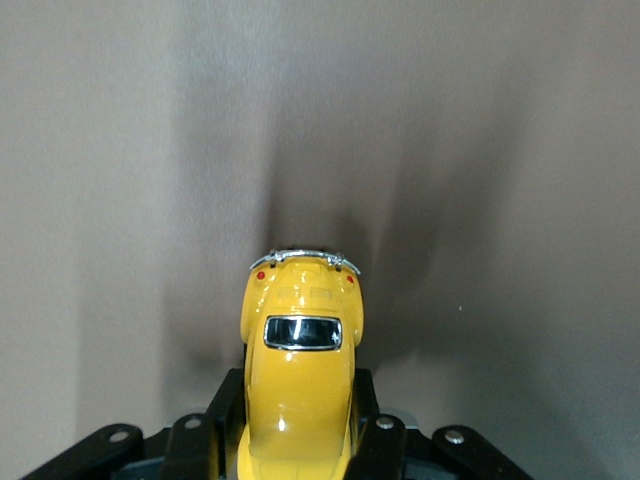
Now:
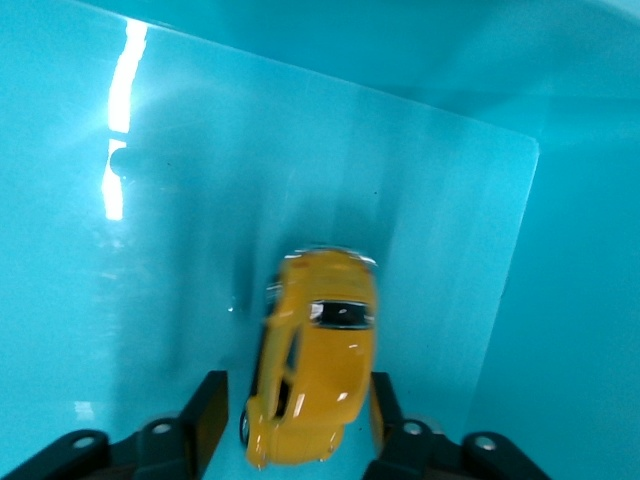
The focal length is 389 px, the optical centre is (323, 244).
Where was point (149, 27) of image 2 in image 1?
out of view
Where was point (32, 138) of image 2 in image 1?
out of view
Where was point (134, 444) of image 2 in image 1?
on the gripper
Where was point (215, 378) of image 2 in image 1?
on the gripper
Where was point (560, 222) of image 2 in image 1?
out of view
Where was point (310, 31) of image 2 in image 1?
out of view
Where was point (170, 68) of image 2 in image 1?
out of view
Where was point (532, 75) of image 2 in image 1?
out of view
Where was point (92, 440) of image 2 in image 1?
on the gripper
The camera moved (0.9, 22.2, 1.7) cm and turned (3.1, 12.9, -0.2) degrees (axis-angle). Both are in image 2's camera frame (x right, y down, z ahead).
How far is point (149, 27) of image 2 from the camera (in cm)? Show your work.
Same point in image 1: out of view, so can't triangulate
Depth: about 14.7 cm
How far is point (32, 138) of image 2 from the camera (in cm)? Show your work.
Same point in image 1: out of view, so can't triangulate
Depth: about 14.7 cm
